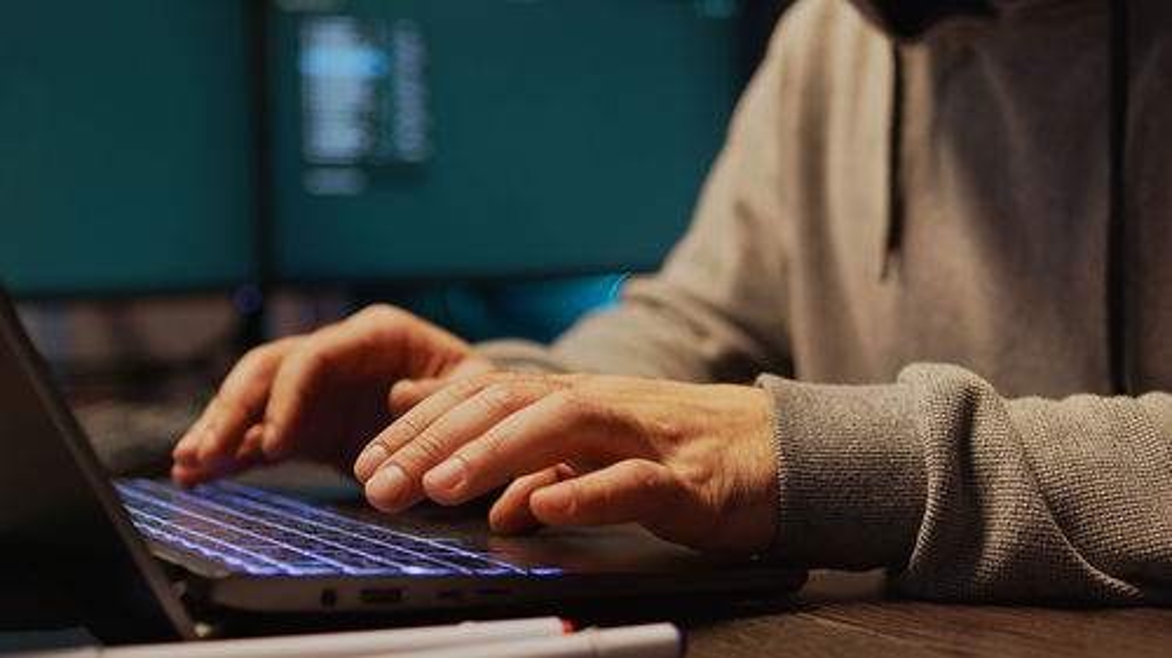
The depth at the ribbed sleeve cuff at (847, 474) is 31 inches.
In this photo, of the hoodie drawstring at (894, 167) and the laptop keyboard at (294, 537), the more distant one is the hoodie drawstring.
Comparing the spot at pixel (12, 544) with the spot at pixel (938, 261), the nearer to the camera is the spot at pixel (12, 544).
